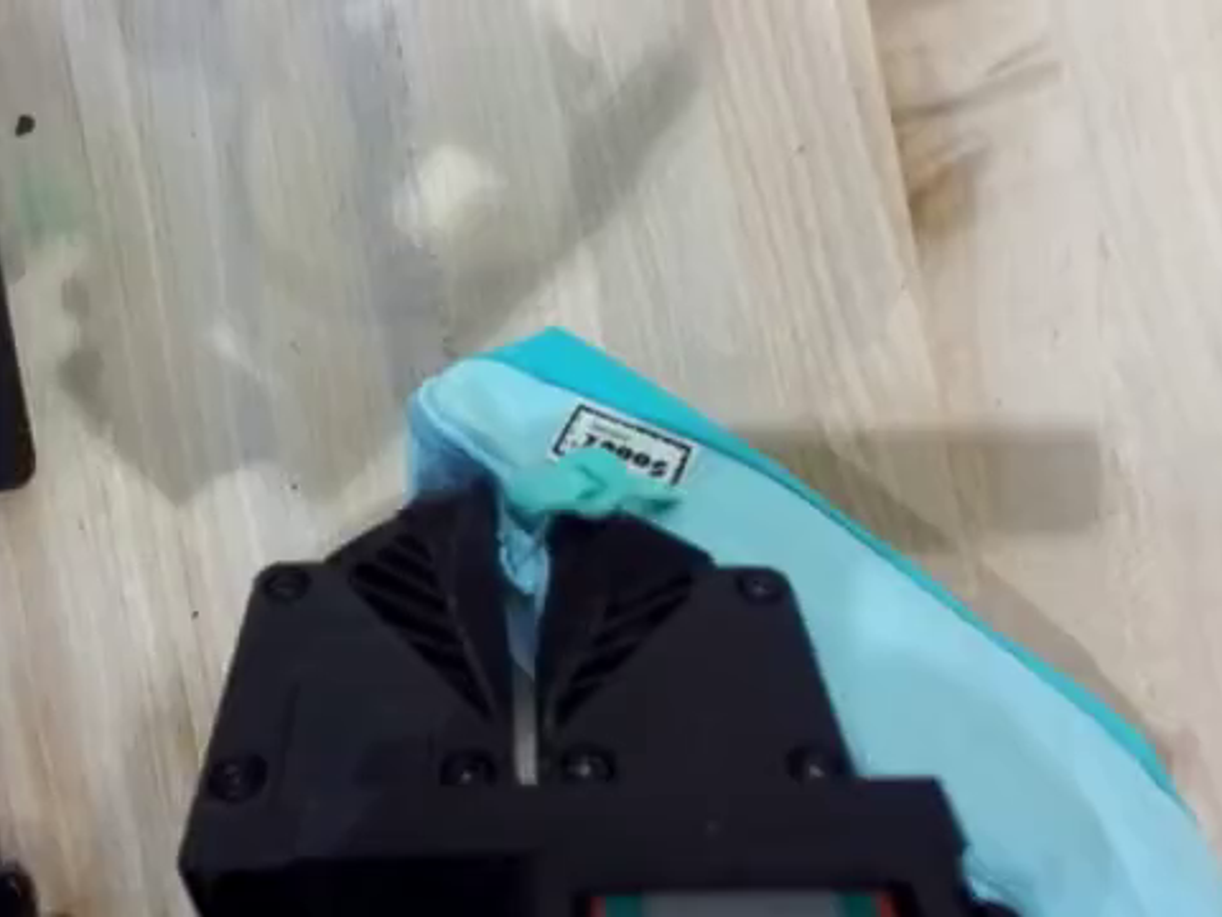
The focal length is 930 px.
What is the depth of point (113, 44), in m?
0.308
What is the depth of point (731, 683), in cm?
14.1
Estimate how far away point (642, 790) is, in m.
0.116
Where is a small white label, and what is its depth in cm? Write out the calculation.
Pixel: (596, 429)
Endpoints: (562, 427), (685, 462)
Apparent span = √((685 - 562)² + (462 - 427)²) = 128 px
Physical span ≈ 2.9 cm
Depth = focal length × physical span / apparent span = 930 × 2.9 / 128 = 21.1 cm
